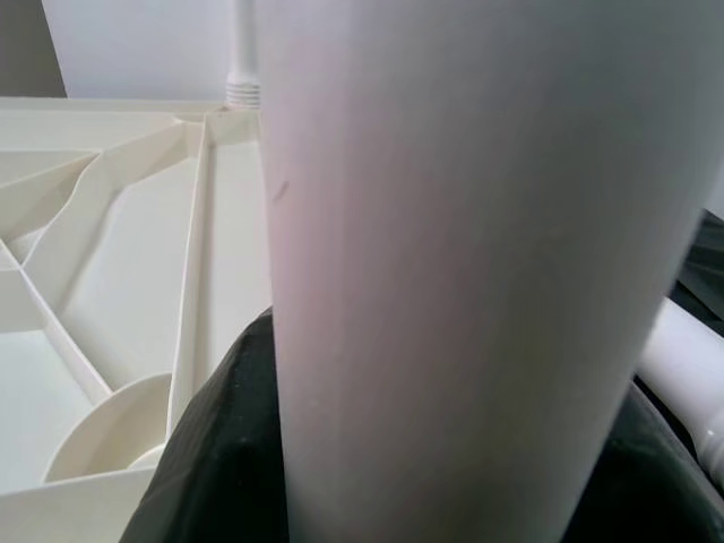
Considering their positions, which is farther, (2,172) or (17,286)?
(2,172)

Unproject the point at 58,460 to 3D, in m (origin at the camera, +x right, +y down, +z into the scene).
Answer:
(-0.080, 0.052, 0.119)

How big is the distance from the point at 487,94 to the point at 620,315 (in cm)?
3.1

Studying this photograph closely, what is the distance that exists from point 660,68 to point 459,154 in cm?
2.1

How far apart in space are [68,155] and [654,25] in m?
0.367

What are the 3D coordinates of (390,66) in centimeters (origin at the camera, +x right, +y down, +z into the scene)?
(0.3, -2.0, 4.5)

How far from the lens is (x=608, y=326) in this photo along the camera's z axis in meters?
0.054

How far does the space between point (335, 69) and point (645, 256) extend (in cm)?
3.9

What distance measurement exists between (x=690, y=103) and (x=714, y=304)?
24.8 cm

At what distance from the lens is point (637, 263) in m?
0.051

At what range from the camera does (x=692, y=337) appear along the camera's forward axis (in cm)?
17.2

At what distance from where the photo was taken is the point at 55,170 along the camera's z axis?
0.961 ft

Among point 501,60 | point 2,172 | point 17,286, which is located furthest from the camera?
point 2,172

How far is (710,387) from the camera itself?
15.8 cm

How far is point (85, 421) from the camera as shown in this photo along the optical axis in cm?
12.7

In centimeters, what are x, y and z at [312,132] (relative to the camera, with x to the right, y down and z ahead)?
(-0.5, -1.4, 4.9)

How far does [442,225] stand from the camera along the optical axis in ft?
0.159

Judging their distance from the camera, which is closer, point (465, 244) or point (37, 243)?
point (465, 244)

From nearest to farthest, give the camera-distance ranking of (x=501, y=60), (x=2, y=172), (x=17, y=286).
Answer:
1. (x=501, y=60)
2. (x=17, y=286)
3. (x=2, y=172)

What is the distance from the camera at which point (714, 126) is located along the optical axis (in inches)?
1.82

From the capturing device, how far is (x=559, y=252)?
0.161 feet

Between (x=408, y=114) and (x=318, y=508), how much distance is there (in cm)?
5.0

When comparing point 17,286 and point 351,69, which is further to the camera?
point 17,286
